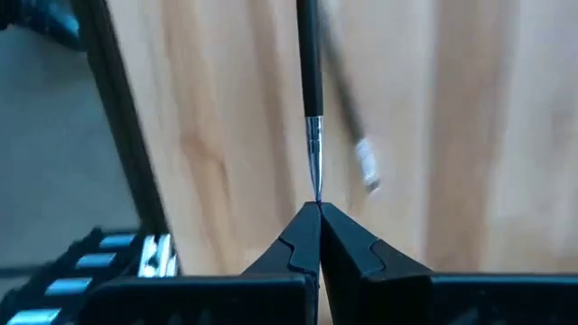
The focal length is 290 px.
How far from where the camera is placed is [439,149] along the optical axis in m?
0.192

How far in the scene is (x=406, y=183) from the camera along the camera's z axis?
200 mm

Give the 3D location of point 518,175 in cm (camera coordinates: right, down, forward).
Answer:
(14.8, 0.7, 19.5)

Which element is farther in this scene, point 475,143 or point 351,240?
point 475,143

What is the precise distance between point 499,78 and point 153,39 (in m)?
0.210

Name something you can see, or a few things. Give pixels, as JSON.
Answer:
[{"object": "thin brush", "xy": [311, 99]}]

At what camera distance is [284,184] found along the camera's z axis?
8.05 inches

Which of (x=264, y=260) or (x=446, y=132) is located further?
(x=446, y=132)

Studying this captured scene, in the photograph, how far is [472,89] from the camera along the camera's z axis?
0.587 ft

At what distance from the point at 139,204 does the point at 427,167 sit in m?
0.204

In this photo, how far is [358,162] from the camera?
19.7 centimetres

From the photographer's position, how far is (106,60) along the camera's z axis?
18.1cm

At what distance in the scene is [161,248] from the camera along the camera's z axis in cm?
22.0

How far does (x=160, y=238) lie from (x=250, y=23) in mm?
165

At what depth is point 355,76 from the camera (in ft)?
0.589

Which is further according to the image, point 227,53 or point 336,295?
point 227,53

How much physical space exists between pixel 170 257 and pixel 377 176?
0.165 m

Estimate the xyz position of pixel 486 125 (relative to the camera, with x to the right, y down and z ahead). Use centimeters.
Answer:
(12.0, -2.4, 18.5)
